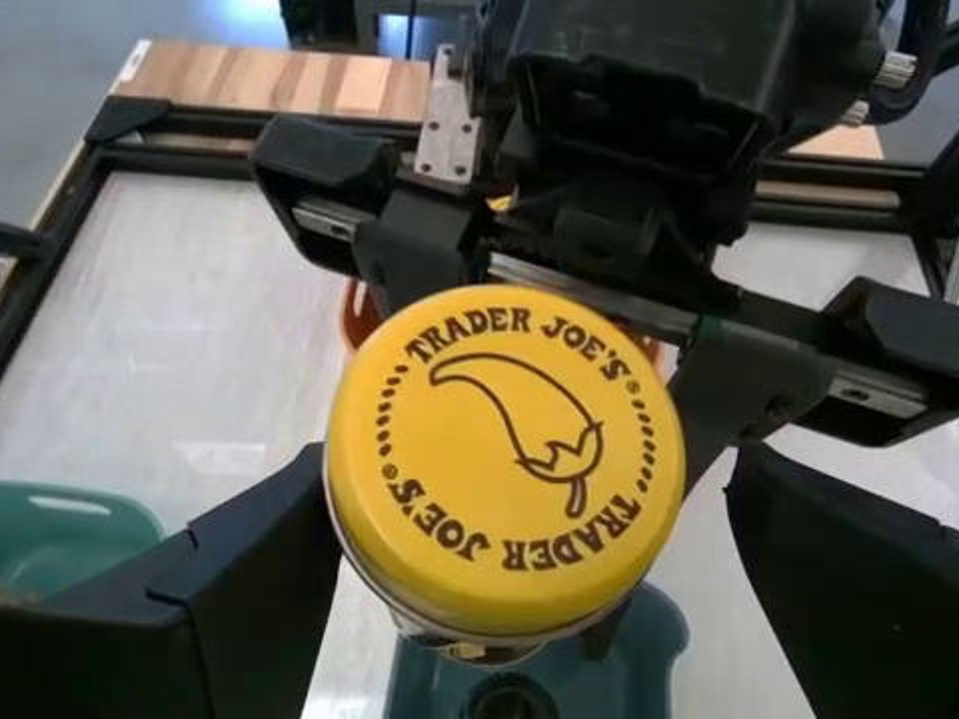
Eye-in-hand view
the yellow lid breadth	1.8 inches.
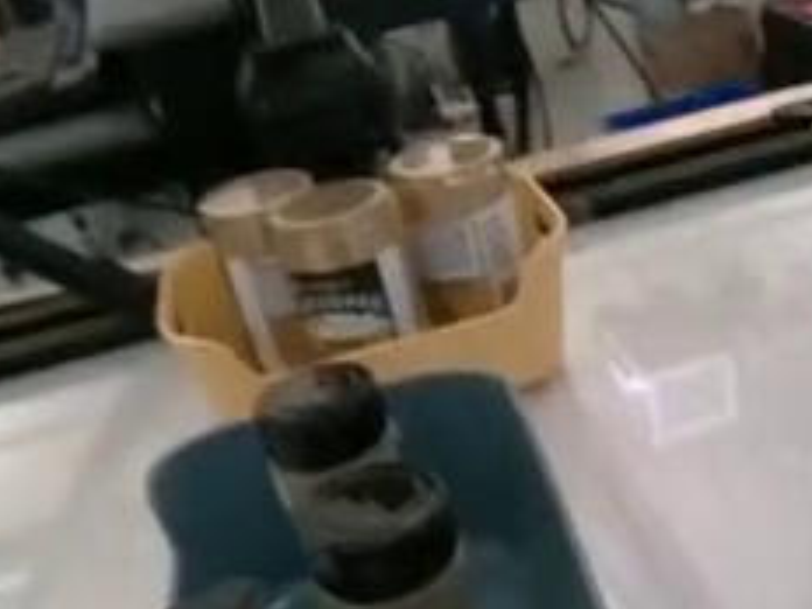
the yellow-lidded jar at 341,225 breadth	2.3 inches.
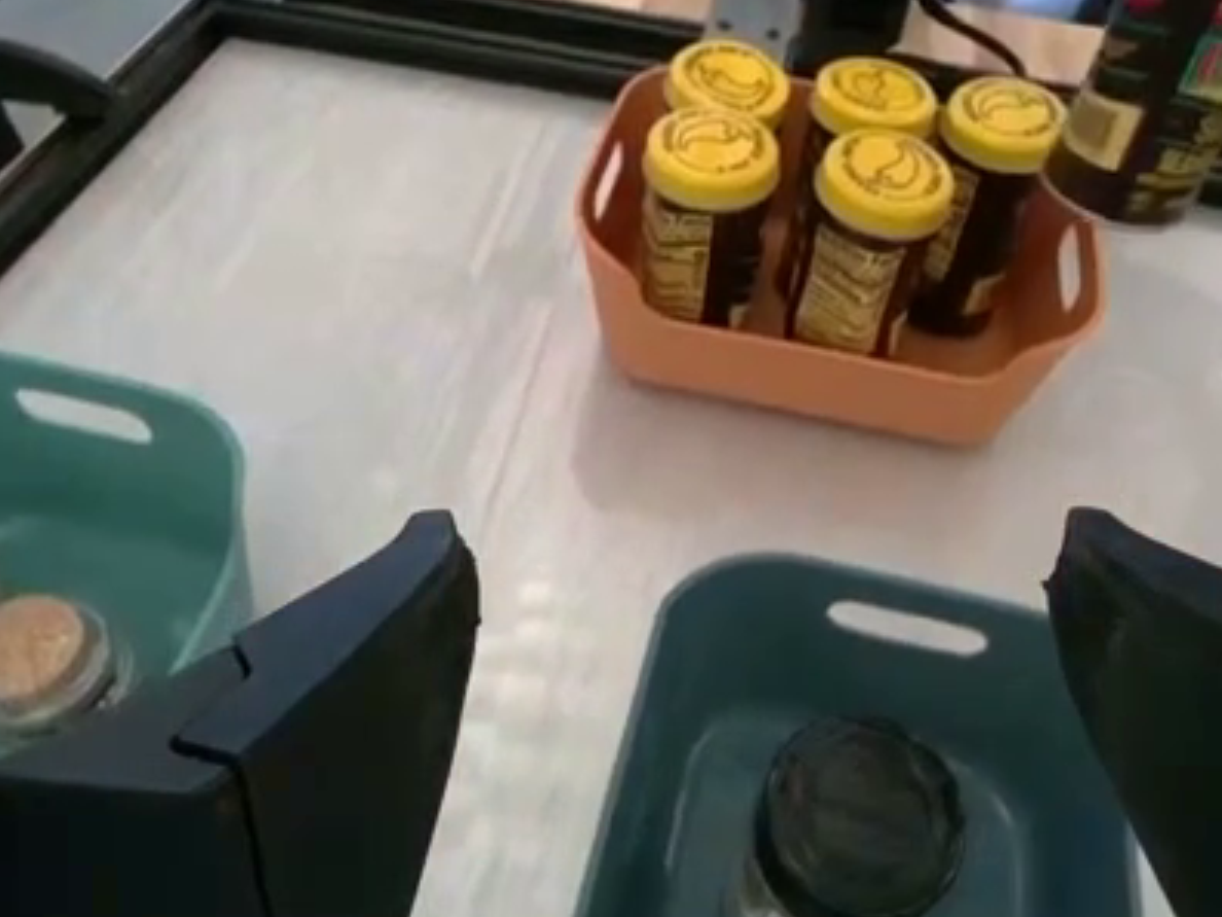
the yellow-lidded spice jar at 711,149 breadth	1.8 inches.
